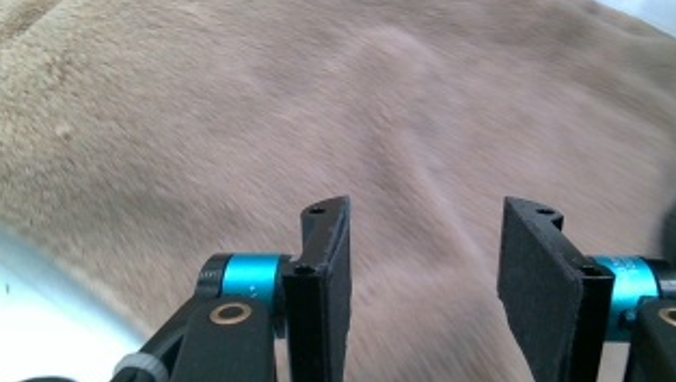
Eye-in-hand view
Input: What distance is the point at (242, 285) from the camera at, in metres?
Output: 0.082 metres
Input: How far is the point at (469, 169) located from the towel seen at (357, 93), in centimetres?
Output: 7.2 centimetres
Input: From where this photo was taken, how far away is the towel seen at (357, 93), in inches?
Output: 9.9 inches
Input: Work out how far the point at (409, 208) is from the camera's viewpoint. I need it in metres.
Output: 0.211 metres
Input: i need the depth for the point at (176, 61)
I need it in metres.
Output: 0.254 metres
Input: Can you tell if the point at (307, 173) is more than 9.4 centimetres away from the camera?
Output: yes
